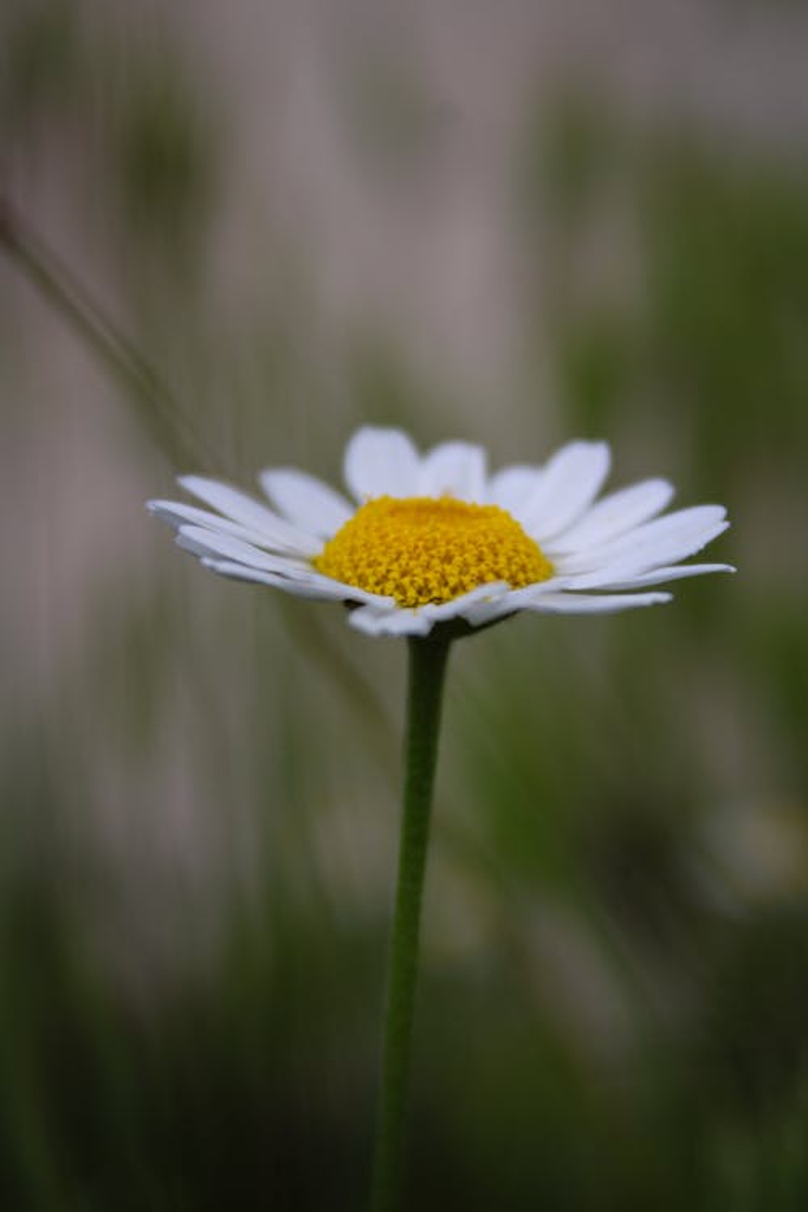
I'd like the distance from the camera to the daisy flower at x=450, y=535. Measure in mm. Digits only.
117
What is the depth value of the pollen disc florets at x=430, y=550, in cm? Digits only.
11.6
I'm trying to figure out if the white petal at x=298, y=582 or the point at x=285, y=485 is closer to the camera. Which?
white petal at x=298, y=582
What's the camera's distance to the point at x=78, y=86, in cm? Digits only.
15.7
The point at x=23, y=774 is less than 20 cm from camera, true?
yes
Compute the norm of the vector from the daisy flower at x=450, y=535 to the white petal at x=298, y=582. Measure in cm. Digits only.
1.4
